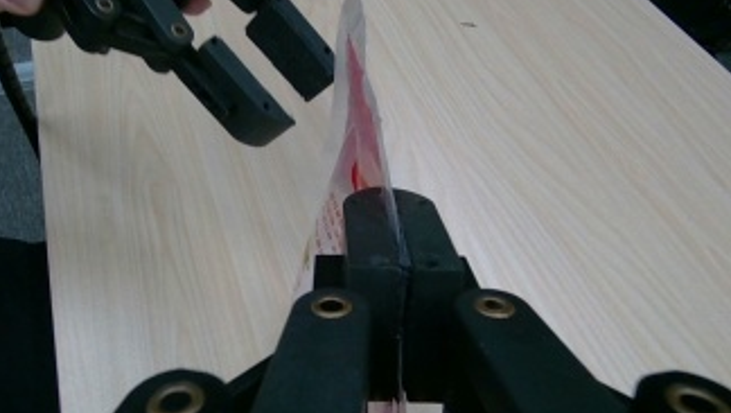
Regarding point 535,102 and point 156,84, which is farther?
point 535,102

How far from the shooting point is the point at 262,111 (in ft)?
0.548

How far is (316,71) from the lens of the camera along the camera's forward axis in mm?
196

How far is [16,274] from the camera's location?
1.175ft

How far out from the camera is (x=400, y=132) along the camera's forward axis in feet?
1.264

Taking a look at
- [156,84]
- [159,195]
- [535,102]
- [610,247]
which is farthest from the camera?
[535,102]

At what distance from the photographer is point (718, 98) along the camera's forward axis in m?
0.454

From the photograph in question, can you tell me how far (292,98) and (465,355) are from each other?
0.347 metres

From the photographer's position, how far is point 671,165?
1.314 ft

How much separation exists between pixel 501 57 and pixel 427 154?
0.142 m

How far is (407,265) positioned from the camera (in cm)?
8.0

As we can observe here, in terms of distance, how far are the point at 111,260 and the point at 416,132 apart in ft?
0.773

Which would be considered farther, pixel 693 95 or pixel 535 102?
pixel 693 95

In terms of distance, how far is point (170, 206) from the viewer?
32.3 cm

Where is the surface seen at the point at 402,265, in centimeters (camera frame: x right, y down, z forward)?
(0.6, 0.9, 8.0)

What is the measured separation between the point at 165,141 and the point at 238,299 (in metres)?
0.137

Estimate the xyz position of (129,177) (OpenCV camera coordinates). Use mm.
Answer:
(-163, -20, 331)

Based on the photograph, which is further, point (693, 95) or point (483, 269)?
point (693, 95)

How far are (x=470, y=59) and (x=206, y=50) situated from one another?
0.328m

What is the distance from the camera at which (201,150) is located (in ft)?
1.151

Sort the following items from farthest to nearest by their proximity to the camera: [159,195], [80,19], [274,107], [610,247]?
[610,247], [159,195], [274,107], [80,19]

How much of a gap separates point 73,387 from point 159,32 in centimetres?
20.9

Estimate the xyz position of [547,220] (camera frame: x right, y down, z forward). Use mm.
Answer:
(129, 9, 357)
